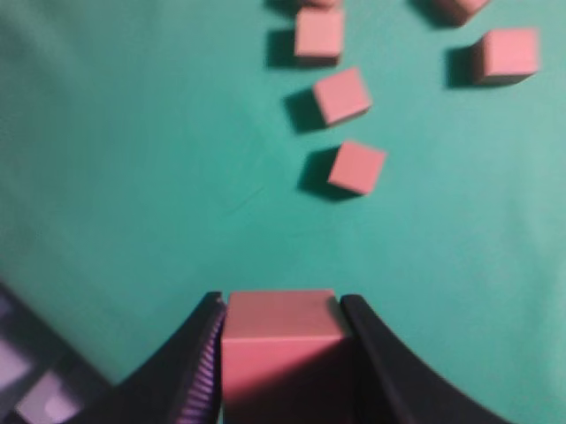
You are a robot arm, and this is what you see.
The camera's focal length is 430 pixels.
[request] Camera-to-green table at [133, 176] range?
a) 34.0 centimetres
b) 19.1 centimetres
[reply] a
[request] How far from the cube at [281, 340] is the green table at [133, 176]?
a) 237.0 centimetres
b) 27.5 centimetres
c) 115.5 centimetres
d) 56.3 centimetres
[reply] b
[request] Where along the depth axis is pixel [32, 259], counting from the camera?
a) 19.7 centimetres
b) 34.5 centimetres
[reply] b
